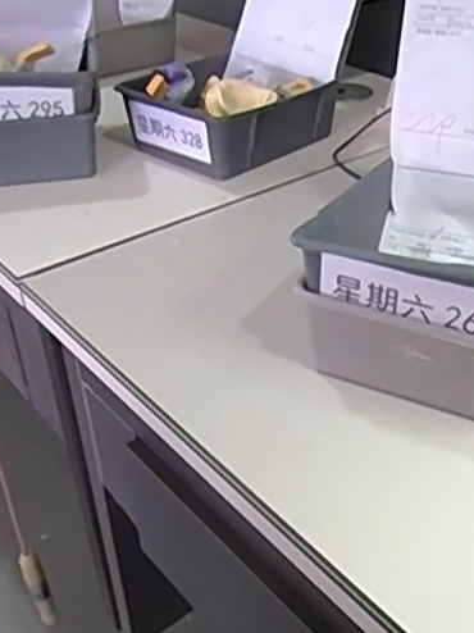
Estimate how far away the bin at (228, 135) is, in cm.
75.7
